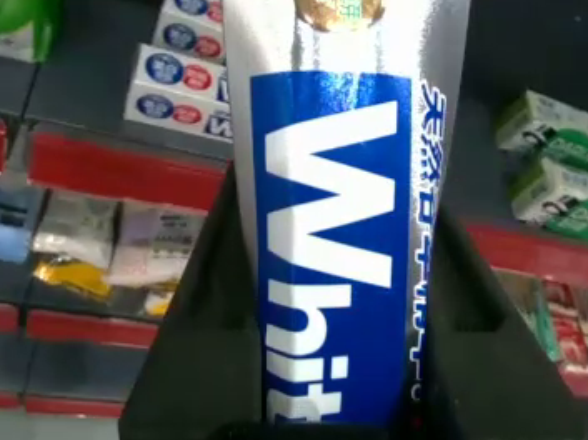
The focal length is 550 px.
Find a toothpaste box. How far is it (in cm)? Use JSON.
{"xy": [177, 90], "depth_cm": 36.3}
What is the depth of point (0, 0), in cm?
32.9
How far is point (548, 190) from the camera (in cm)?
45.9
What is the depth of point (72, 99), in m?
0.38
